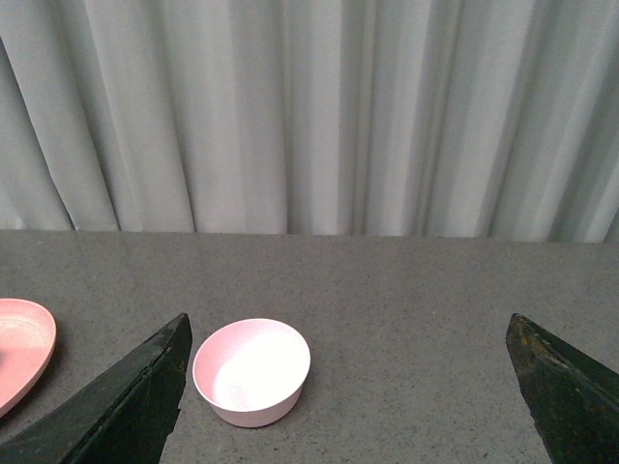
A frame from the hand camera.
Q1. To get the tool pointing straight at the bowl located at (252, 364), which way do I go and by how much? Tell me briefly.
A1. 7.5 cm left and 28.4 cm down, roughly.

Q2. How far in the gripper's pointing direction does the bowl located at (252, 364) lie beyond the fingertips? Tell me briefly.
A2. Roughly 23.7 cm.

